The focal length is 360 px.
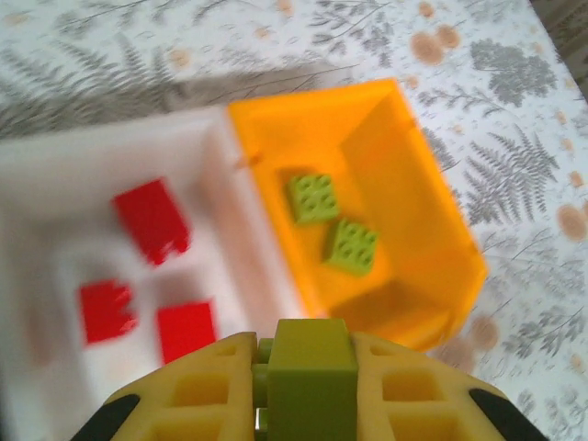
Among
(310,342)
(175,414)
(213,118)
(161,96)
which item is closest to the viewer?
(175,414)

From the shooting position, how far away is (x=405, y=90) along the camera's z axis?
34.7 centimetres

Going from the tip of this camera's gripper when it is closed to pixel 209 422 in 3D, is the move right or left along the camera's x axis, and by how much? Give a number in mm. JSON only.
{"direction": "left", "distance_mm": 16}

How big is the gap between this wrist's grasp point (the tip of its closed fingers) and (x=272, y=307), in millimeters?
91

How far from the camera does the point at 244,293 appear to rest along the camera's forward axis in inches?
8.96

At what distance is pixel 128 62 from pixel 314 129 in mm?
149

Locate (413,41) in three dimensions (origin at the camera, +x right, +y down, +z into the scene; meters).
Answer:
(0.122, -0.187, 0.371)

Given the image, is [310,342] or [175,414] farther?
[310,342]

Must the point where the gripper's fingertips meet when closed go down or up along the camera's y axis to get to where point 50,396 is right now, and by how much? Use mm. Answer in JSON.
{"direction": "down", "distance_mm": 36}

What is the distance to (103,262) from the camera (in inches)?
8.62

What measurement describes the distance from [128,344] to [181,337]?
0.044m

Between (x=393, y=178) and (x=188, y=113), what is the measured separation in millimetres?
145

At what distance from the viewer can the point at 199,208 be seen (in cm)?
24.7

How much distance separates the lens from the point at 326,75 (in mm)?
320

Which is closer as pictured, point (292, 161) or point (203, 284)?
point (203, 284)

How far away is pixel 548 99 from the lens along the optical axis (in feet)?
1.376

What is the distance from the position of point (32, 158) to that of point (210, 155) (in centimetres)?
8.1

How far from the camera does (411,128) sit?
9.10 inches

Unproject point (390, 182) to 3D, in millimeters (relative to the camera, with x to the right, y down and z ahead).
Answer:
(68, -28, 258)

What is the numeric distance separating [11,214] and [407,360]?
183mm

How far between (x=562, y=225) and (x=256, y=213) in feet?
1.147

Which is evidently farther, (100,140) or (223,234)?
(223,234)

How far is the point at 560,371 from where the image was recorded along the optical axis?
1.030ft

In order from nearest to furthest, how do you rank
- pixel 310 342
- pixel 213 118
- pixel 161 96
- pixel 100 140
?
1. pixel 310 342
2. pixel 100 140
3. pixel 213 118
4. pixel 161 96

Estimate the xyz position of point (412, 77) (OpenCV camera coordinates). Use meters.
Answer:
(0.116, -0.143, 0.355)

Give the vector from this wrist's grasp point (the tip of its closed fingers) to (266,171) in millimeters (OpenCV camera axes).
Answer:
(-18, -60, 93)

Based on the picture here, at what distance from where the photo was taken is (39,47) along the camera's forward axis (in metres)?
0.245
